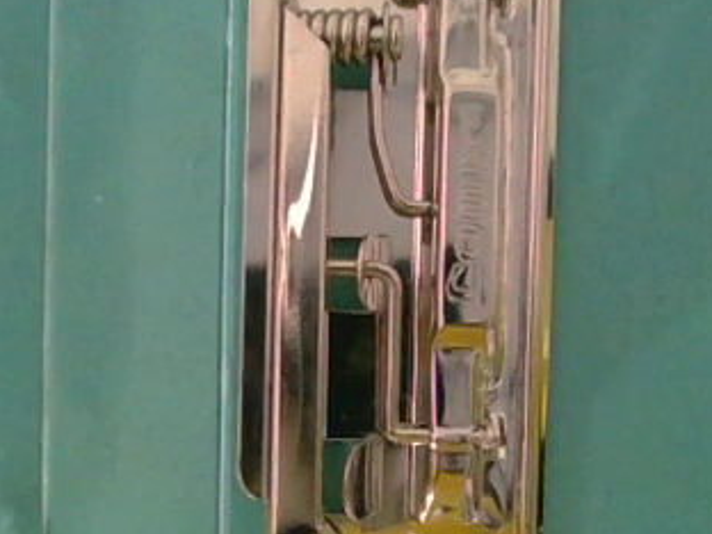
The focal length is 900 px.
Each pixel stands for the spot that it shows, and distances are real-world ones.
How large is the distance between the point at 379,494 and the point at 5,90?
6.0 cm

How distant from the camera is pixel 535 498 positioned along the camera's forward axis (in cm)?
9.4

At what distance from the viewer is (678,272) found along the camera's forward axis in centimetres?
10.2

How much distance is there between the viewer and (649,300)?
0.330ft

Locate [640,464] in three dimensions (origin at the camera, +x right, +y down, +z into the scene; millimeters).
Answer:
(32, 22, 100)

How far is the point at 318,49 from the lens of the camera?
93 mm

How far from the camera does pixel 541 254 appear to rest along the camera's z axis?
95mm

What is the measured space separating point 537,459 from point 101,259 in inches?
2.04

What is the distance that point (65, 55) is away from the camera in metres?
0.099

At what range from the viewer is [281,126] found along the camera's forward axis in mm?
92

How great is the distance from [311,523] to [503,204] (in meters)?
0.038

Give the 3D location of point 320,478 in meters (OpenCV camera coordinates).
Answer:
(-0.004, 0.021, 0.089)

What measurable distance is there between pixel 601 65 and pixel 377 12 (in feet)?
0.084

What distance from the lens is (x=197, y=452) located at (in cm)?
9.6

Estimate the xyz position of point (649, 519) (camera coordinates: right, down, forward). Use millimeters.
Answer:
(33, 28, 99)

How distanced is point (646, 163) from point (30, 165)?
0.068m

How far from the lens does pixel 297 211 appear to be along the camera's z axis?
9.1cm
